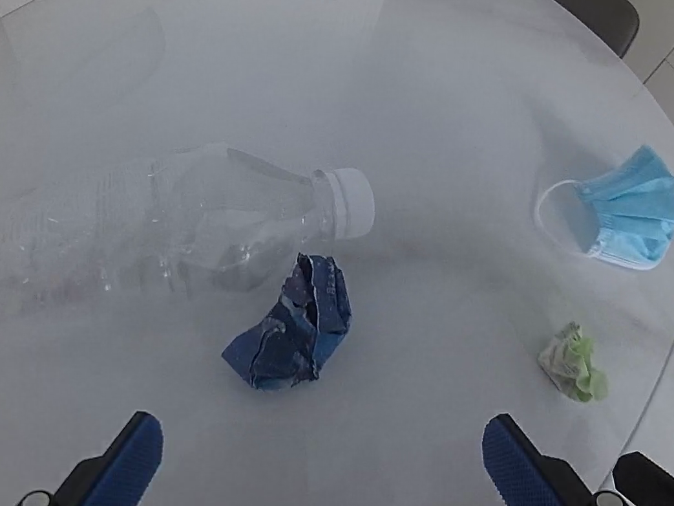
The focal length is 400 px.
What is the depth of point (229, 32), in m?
0.255
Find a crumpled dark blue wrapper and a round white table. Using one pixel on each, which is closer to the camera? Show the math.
Crumpled dark blue wrapper: at (293, 331), depth ~ 15.7 cm
Round white table: at (393, 85), depth ~ 25.6 cm
Comparison: 15.7 < 25.6
Closer to the camera: crumpled dark blue wrapper
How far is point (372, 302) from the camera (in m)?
0.194
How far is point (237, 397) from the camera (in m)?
0.169
